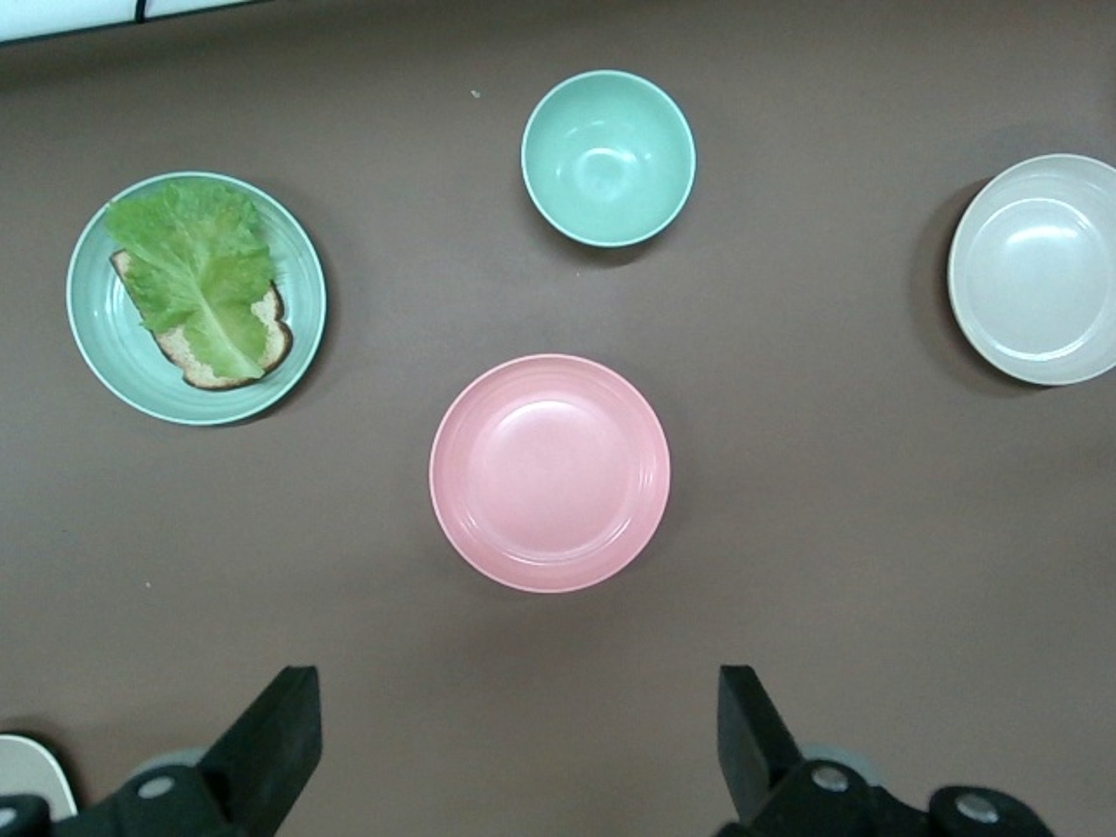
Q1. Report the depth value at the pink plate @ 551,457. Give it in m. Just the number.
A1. 0.571

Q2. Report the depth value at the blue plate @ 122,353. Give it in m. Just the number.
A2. 0.537

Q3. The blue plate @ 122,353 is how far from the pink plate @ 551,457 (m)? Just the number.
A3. 0.356

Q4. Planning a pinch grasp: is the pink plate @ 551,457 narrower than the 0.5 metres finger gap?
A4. Yes.

